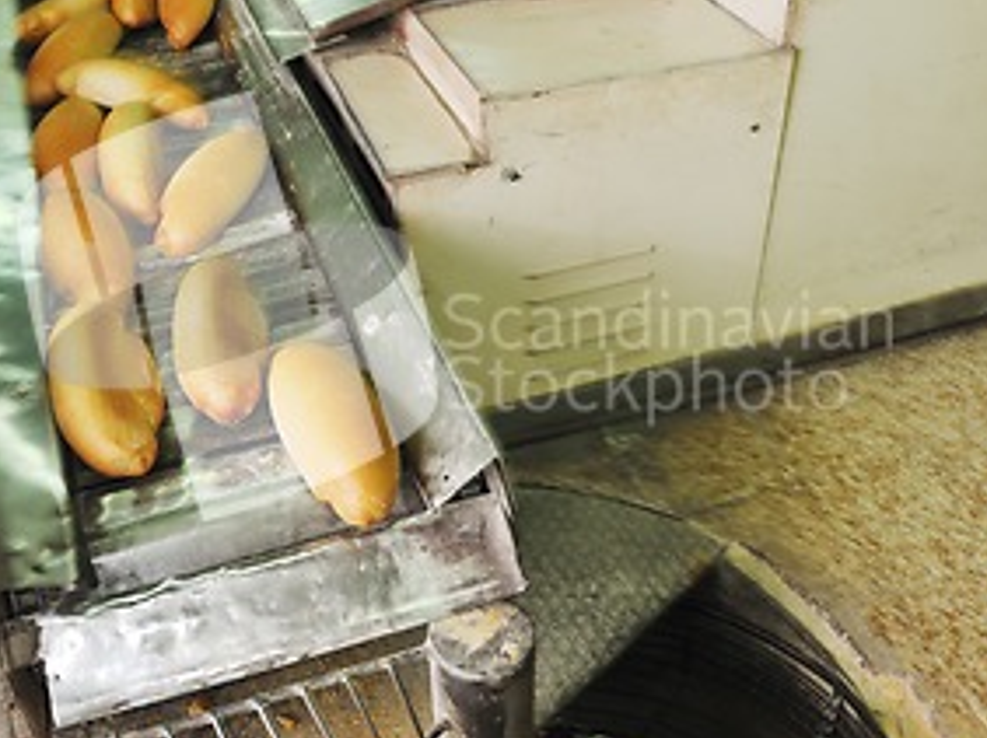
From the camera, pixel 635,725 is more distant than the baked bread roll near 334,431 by 0.74 m.
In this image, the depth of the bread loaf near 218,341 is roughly 1.54 m.
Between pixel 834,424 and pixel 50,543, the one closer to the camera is pixel 50,543.
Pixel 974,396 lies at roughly 2.26 m from the camera.
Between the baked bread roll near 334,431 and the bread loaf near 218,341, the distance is 0.18 m.
